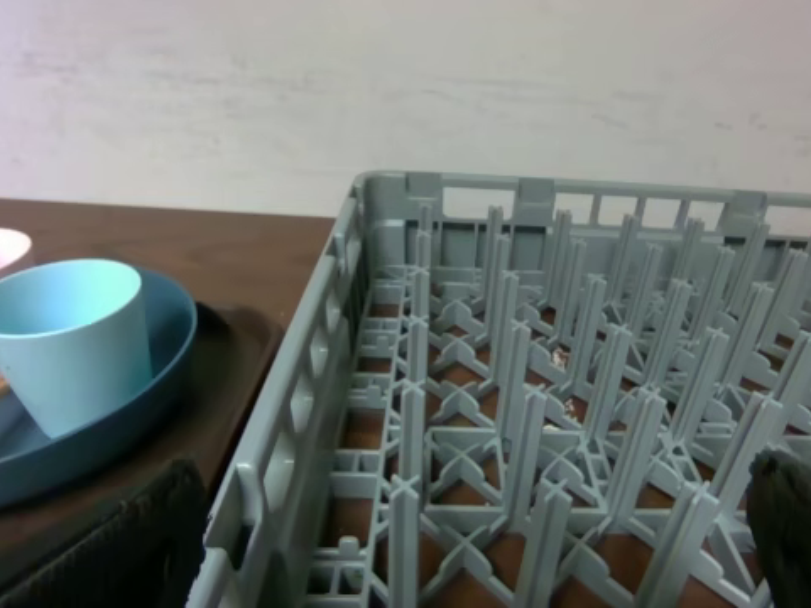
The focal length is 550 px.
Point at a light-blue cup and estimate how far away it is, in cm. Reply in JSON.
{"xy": [61, 355], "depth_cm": 26.3}
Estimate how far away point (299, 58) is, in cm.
53.0
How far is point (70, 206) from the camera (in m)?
0.592
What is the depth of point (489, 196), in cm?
60.4
